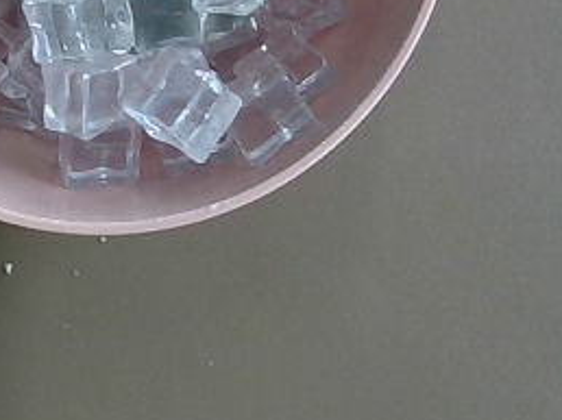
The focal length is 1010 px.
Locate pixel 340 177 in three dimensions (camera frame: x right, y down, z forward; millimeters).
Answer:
(22, -12, 385)

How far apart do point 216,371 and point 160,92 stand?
134mm

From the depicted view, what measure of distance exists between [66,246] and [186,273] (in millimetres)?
46

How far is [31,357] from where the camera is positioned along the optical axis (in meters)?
0.374

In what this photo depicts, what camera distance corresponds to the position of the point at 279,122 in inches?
11.78

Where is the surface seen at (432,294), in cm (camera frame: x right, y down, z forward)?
(5.6, 3.1, 39.3)

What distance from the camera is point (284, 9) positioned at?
0.333 metres

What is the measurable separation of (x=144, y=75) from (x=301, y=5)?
0.222 ft

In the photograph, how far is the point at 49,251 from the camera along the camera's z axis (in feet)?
1.222

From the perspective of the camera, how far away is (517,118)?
391mm

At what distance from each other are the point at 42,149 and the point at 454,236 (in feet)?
0.522

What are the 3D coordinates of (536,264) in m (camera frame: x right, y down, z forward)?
(0.094, 0.020, 0.397)

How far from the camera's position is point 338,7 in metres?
0.336

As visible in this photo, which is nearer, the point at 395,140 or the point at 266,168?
the point at 266,168

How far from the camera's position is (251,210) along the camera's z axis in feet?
1.252

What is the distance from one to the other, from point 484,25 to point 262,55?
0.111 meters

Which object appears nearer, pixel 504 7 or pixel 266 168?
pixel 266 168

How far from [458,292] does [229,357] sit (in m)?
0.089

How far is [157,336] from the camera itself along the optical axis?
1.248 ft

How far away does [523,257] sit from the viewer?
396 millimetres
